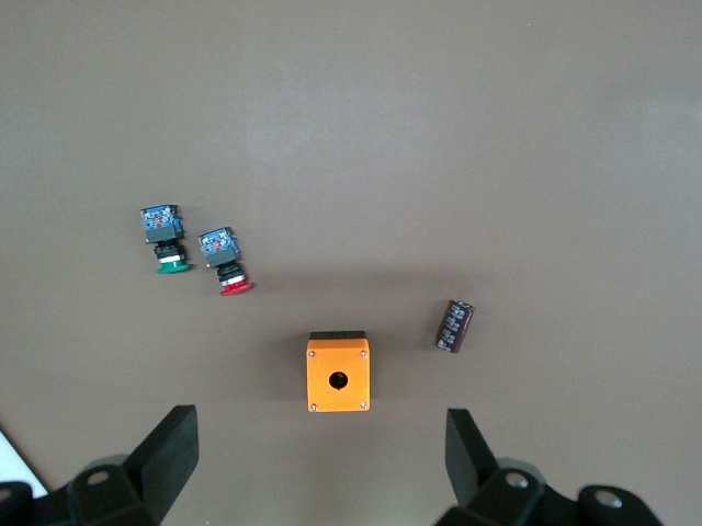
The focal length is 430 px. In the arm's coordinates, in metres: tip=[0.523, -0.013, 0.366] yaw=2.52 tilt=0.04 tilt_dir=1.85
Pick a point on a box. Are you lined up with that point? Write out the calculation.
Box: pixel (339, 374)
Spot straight below the gripper: (333, 271)
Offset right in the image ~ 0.006 m
Offset up in the image ~ -0.114 m
Image right, in the arm's axes = (cos(yaw), sin(yaw)) = (cos(2.52), sin(2.52)) = (-0.813, 0.582)
Image up, in the arm's axes = (-sin(yaw), cos(yaw)) = (-0.582, -0.813)
Move = offset right * image right + offset up * image up = 0.006 * (-0.813, 0.582) + (-0.114) * (-0.582, -0.813) = (0.061, 0.096) m
New position = tip + move = (0.523, -0.013) + (0.061, 0.096) = (0.584, 0.083) m
Distance to move = sqrt(0.061**2 + 0.096**2) = 0.114 m
Lined up (within 0.02 m)? 0.114 >= 0.02, so no
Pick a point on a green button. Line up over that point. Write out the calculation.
Green button: pixel (166, 239)
Spot straight below the gripper: (333, 271)
Offset right in the image ~ -0.192 m
Offset up in the image ~ 0.046 m
Image right, in the arm's axes = (cos(yaw), sin(yaw)) = (cos(2.52), sin(2.52)) = (-0.813, 0.582)
Image up, in the arm's axes = (-sin(yaw), cos(yaw)) = (-0.582, -0.813)
Move = offset right * image right + offset up * image up = -0.192 * (-0.813, 0.582) + 0.046 * (-0.582, -0.813) = (0.129, -0.149) m
New position = tip + move = (0.523, -0.013) + (0.129, -0.149) = (0.652, -0.162) m
Distance to move = sqrt(0.129**2 + (-0.149)**2) = 0.197 m
Lined up to begin with (within 0.02 m)? 0.197 >= 0.02, so no
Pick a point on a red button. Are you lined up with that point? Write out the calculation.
Red button: pixel (225, 261)
Spot straight below the gripper: (333, 271)
Offset right in the image ~ -0.124 m
Offset up in the image ~ 0.019 m
Image right, in the arm's axes = (cos(yaw), sin(yaw)) = (cos(2.52), sin(2.52)) = (-0.813, 0.582)
Image up, in the arm's axes = (-sin(yaw), cos(yaw)) = (-0.582, -0.813)
Move = offset right * image right + offset up * image up = -0.124 * (-0.813, 0.582) + 0.019 * (-0.582, -0.813) = (0.090, -0.088) m
New position = tip + move = (0.523, -0.013) + (0.090, -0.088) = (0.613, -0.101) m
Distance to move = sqrt(0.090**2 + (-0.088)**2) = 0.126 m
Lined up (within 0.02 m)? 0.126 >= 0.02, so no
